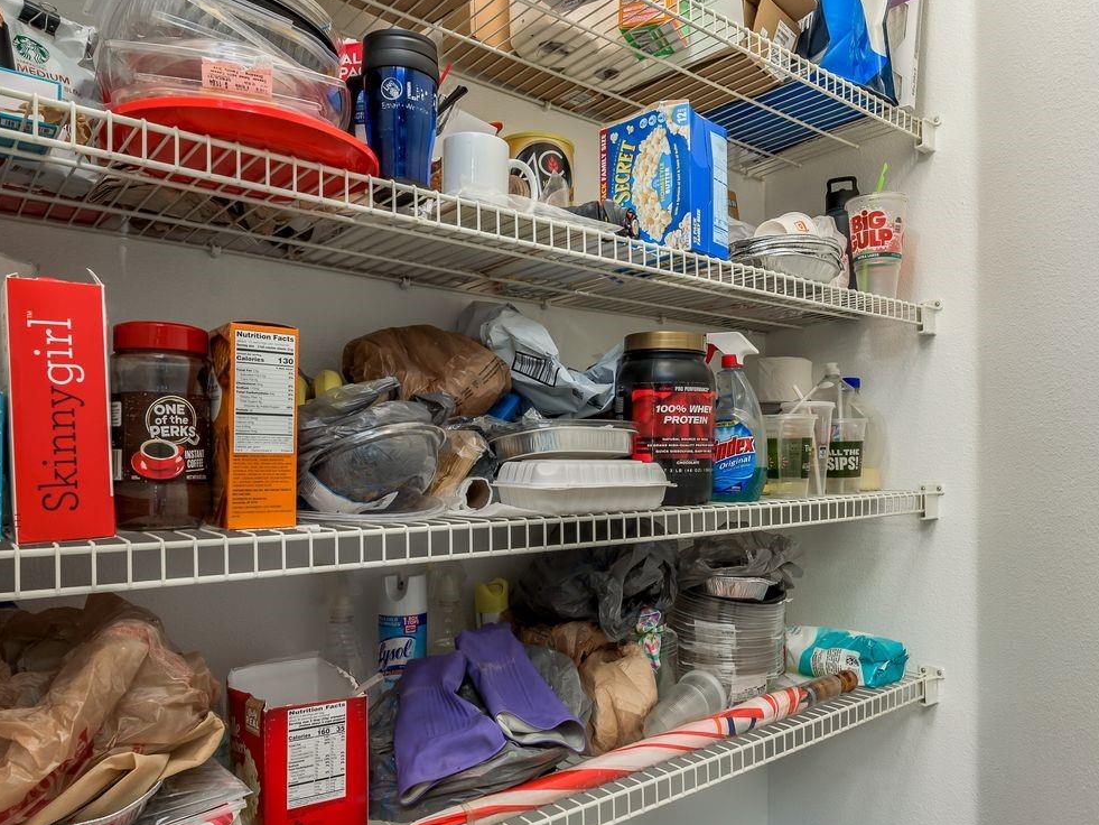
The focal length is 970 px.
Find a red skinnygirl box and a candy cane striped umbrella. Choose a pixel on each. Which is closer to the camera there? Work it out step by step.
Red skinnygirl box: pixel (58, 409), depth ≈ 83.2 cm
Candy cane striped umbrella: pixel (611, 763), depth ≈ 124.4 cm
Comparison: 83.2 < 124.4
Closer: red skinnygirl box
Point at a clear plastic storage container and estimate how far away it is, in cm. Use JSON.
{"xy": [216, 39], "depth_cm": 93.0}
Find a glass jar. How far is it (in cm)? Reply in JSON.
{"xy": [161, 425], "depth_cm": 92.2}
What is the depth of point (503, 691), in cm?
125.3
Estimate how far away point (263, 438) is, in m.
0.969
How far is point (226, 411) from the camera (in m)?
0.961
